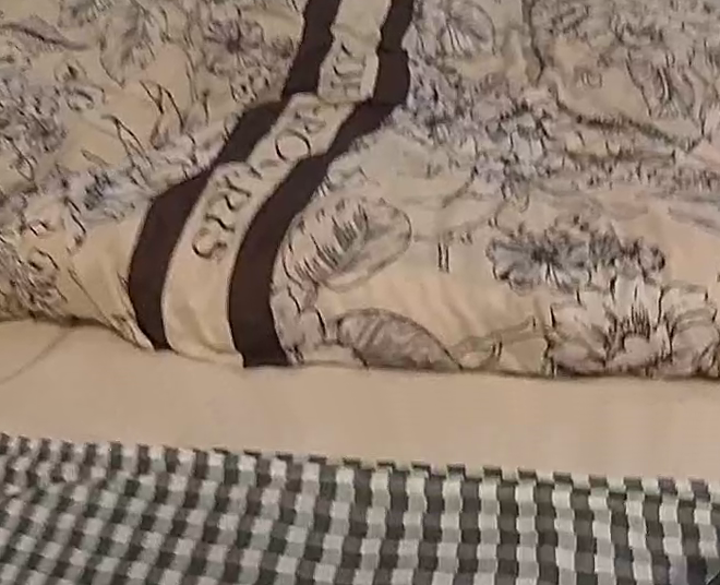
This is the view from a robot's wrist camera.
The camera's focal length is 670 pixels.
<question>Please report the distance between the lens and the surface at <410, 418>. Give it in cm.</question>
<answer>About 39.9 cm from the camera.</answer>
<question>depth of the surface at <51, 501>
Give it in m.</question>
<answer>About 0.341 m.</answer>
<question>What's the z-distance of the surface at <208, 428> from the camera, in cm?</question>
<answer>That's 40.9 cm.</answer>
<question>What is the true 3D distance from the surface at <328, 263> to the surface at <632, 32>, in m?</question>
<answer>About 0.496 m.</answer>
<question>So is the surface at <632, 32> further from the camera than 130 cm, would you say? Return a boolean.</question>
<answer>False</answer>
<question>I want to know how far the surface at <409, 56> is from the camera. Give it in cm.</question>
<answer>74.1 cm from the camera.</answer>
